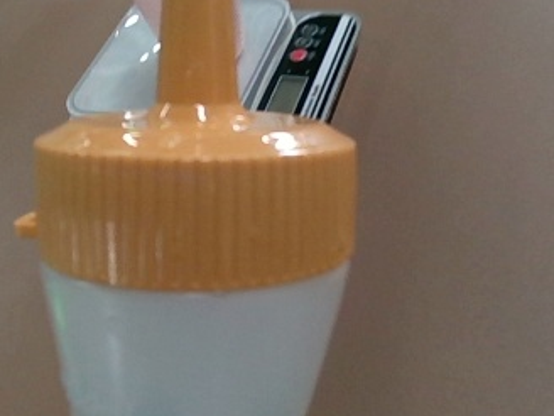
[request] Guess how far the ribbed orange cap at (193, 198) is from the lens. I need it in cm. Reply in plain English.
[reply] Looking through the camera, the ribbed orange cap at (193, 198) is about 7.9 centimetres away.
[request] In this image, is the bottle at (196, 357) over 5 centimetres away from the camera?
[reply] yes
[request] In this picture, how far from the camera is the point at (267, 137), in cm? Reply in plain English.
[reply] From the viewpoint of this photo, the point at (267, 137) is 8.6 centimetres away.
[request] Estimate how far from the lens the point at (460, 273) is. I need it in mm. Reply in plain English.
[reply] The point at (460, 273) is at a depth of 367 millimetres.
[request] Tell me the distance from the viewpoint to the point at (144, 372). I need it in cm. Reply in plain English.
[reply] The distance between the lens and the point at (144, 372) is 8.8 centimetres.
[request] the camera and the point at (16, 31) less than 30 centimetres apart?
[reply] no
